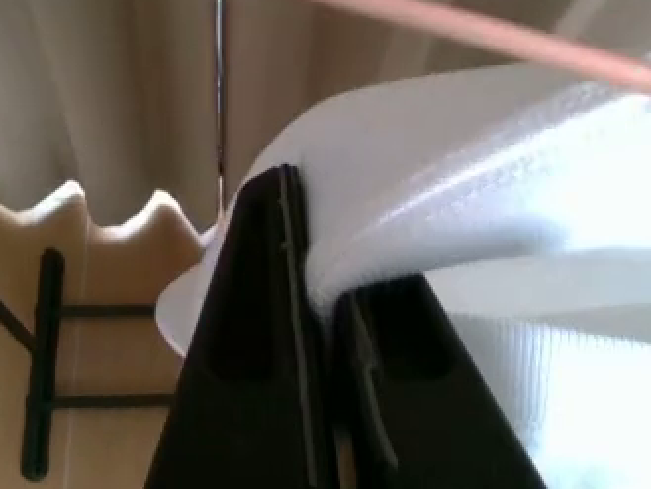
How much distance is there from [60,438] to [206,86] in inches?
24.73

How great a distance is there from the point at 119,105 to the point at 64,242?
0.404 metres

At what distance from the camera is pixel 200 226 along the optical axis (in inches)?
46.96

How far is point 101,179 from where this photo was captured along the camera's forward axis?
3.313ft

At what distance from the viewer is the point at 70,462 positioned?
1.015 m

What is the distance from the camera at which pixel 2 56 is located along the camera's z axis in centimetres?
74.4

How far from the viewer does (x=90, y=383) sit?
106.9 cm

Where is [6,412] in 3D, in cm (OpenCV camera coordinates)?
(-52.9, 28.1, 102.8)

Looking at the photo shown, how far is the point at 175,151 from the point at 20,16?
32.4 centimetres

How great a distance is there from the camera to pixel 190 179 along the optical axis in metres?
1.038

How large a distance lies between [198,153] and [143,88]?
0.149m

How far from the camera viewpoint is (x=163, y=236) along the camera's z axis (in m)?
1.196

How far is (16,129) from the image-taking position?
34.93 inches

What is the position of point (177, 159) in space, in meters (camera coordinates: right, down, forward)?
(-0.233, -0.134, 0.987)

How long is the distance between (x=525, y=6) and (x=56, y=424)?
0.926m

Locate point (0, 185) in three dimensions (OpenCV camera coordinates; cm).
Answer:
(-53.3, -9.7, 100.4)

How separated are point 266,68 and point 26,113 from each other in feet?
1.148

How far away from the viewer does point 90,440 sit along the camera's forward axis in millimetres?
1032
